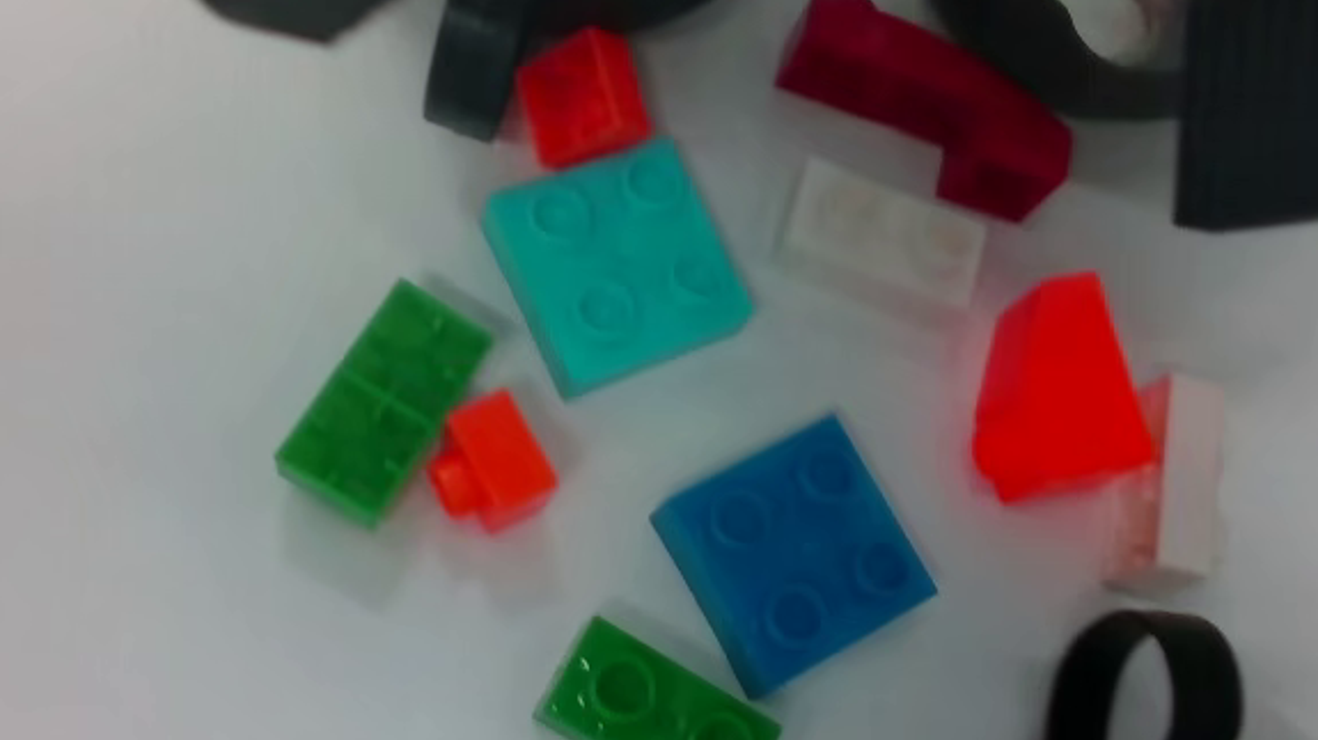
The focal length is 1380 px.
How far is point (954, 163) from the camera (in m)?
0.230
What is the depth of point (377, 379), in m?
0.196
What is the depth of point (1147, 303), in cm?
23.8
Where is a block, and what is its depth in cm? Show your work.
Location: (798, 553)
Edge pixels: (699, 606), (888, 502)
Span in the image = sqrt((888 - 699)^2 + (606 - 502)^2) = 216 px
Physical span ≈ 3.3 cm
Distance from the camera = focal length * physical span / span in the image = 1380 * 3.3 / 216 = 21.1 cm
